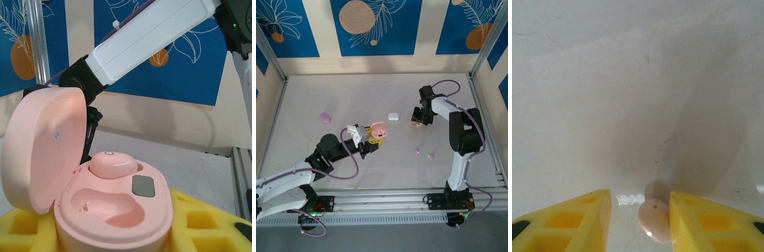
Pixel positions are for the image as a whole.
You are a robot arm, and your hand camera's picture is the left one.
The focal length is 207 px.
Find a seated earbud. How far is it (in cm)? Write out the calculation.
Pixel: (112, 165)
Edges: (89, 165), (137, 165)
Size in pixels = 137 − 89 = 48 px
Physical size ≈ 2.2 cm
Depth = focal length × physical size ÷ size in pixels = 207 × 2.2 ÷ 48 = 9.5 cm
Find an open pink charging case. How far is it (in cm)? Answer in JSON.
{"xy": [117, 210], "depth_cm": 7.5}
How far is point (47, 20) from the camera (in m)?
0.757
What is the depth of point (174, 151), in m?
0.631
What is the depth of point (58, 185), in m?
0.082
